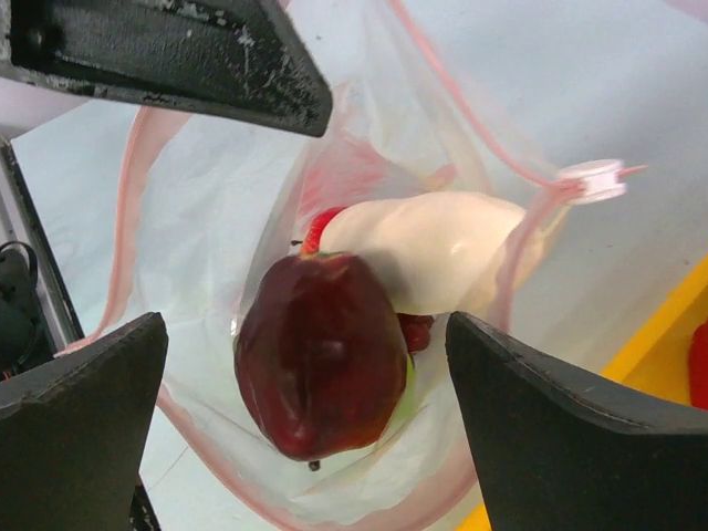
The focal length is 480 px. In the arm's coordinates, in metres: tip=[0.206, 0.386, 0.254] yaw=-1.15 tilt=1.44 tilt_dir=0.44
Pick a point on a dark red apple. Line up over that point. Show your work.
Dark red apple: pixel (321, 349)
Going straight down, the gripper lands at: (316, 352)
Error right in the picture: about 0.003 m
Error up in the picture: about 0.001 m
Picture right, in the arm's axes = (cos(yaw), sin(yaw)) = (cos(-1.15), sin(-1.15)) = (0.408, -0.913)
Picture up, in the arm's axes = (-sin(yaw), cos(yaw)) = (0.913, 0.408)
Move = error right * picture right + error up * picture up = 0.003 * (0.408, -0.913) + 0.001 * (0.913, 0.408) = (0.002, -0.002) m
Target = tip + move = (0.206, 0.386) + (0.002, -0.002) = (0.208, 0.384) m
Length of the move = sqrt(0.002^2 + (-0.002)^2) = 0.003 m
Already lined up (within 0.02 m)? 0.003 < 0.02, so yes
